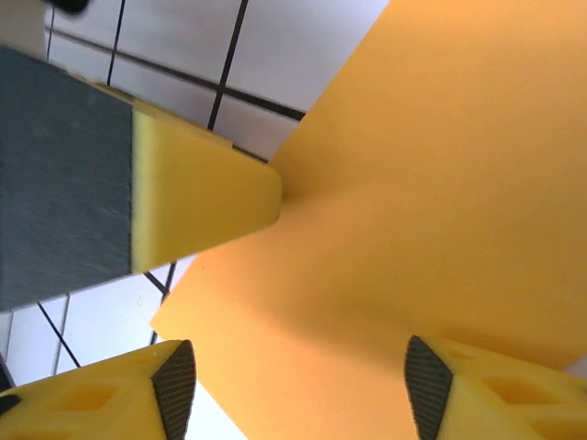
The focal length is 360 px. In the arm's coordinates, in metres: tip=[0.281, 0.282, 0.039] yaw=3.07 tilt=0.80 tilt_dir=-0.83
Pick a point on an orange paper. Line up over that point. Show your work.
Orange paper: at (433, 171)
Going straight down, the gripper lands at: (355, 333)
Error right in the image ≈ 0.027 m
Error up in the image ≈ 0.049 m
Image right, in the arm's axes = (cos(yaw), sin(yaw)) = (cos(3.07), sin(3.07)) = (-0.997, 0.072)
Image up, in the arm's axes = (-sin(yaw), cos(yaw)) = (-0.072, -0.997)
Move = error right · image right + error up · image up = 0.027 · (-0.997, 0.072) + 0.049 · (-0.072, -0.997) = (-0.030, -0.047) m
Goal = tip + move = (0.281, 0.282) + (-0.030, -0.047) = (0.251, 0.235) m
Length of the move = √((-0.030)² + (-0.047)²) = 0.056 m
Lined up already (within 0.02 m)? 0.056 ≥ 0.02, so no
